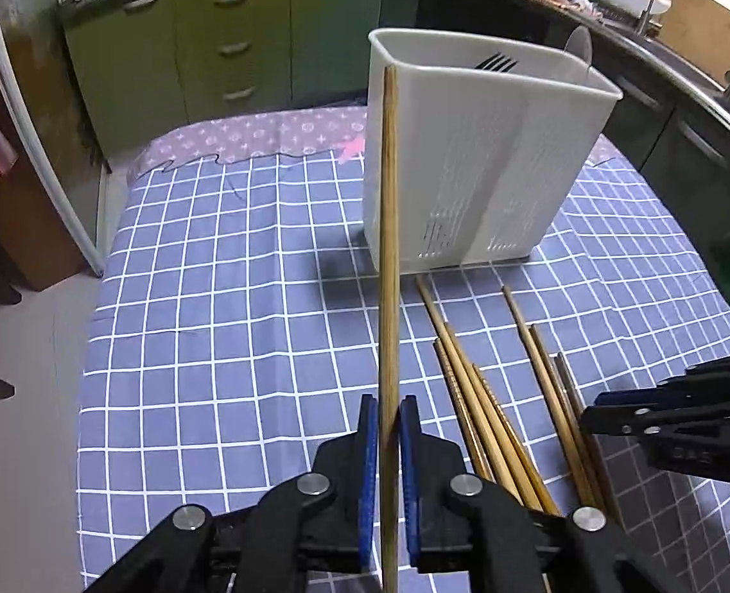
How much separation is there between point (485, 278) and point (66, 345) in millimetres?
1266

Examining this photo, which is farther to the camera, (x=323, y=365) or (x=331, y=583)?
(x=323, y=365)

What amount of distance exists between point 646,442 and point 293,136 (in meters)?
0.395

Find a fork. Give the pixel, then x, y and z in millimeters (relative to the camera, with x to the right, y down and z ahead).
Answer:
[495,62], at (79, -147, 205)

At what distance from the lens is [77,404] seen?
0.884 metres

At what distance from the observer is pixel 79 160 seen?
109.7cm

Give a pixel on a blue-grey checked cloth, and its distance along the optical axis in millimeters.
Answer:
(230, 309), 262 millimeters

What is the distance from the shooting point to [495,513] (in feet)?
0.220

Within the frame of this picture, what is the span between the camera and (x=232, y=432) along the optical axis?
21.4 centimetres

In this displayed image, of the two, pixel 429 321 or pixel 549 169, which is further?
pixel 429 321

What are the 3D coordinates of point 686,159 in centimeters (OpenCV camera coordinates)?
(66.6, -29.9, 58.6)

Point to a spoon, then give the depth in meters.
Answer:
(578, 45), 0.191 meters

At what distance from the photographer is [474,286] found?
0.934 feet

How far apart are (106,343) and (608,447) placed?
1.176 ft

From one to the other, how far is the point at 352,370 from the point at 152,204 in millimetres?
243

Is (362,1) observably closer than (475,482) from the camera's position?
No

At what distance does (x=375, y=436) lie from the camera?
3.96 inches

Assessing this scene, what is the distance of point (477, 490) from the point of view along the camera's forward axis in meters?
0.074

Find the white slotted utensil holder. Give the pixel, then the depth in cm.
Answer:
(485, 160), 20.5 cm

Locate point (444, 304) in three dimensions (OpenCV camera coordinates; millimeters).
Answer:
(56, 5, 274)

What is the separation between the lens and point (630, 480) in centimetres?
20.1
